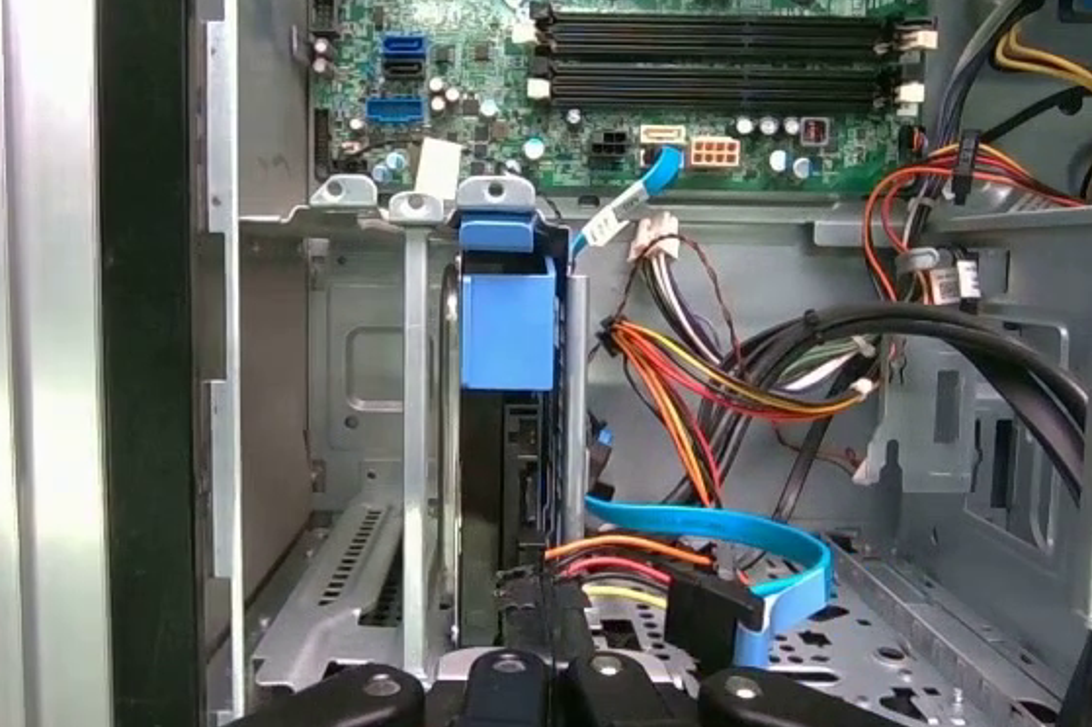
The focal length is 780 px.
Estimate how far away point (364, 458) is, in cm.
33.7
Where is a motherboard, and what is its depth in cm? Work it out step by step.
Location: (561, 6)
Edge pixels: (309, 15), (928, 15)
Size in pixels = 928 − 309 = 619 px
Physical size ≈ 24.7 cm
Distance from the camera = focal length × physical size ÷ size in pixels = 780 × 24.7 ÷ 619 = 31.1 cm
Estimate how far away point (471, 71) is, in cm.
31.1
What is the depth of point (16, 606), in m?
0.347
